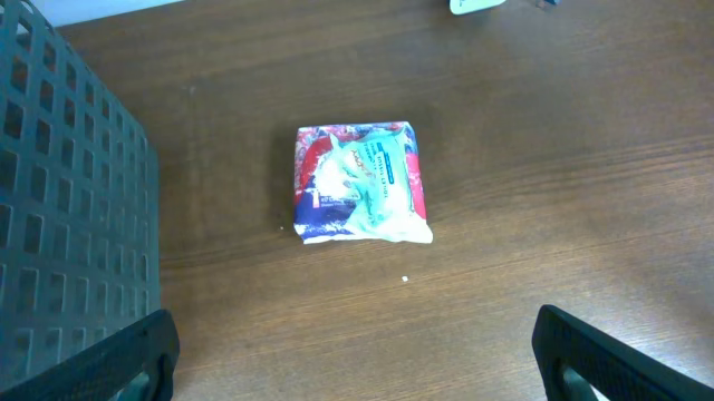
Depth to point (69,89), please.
Point (69,89) sits about 11.6 in away.
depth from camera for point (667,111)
It's about 17.2 in away.
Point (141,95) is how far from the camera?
About 19.5 in from the camera.
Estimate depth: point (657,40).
Roughly 18.6 in.
